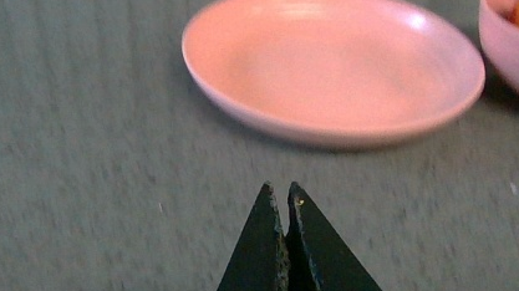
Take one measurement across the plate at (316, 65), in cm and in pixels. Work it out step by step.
True size ≈ 18.1 cm
Edges: (183, 51), (483, 81)
Size in the image = √((483 − 183)² + (81 − 51)²) = 301 px
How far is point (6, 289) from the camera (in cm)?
20.3
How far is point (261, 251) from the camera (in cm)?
7.7
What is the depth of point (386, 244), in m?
0.22
